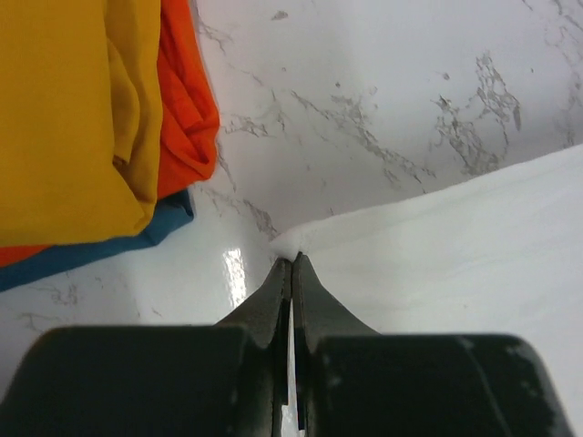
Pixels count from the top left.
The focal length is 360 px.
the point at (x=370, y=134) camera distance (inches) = 10.0
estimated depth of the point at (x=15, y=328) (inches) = 9.4
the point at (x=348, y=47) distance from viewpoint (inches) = 9.8
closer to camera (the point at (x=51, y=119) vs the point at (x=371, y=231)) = point at (x=51, y=119)
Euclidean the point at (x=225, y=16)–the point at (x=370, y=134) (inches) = 5.1
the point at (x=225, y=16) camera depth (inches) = 9.6
